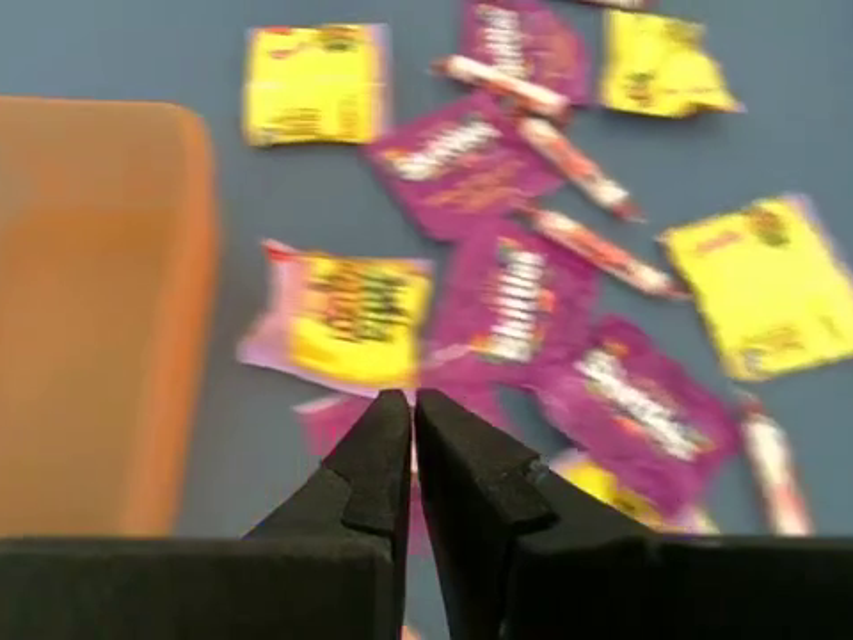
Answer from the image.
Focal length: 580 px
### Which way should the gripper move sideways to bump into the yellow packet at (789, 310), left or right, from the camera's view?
right

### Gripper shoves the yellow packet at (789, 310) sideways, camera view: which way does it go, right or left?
right

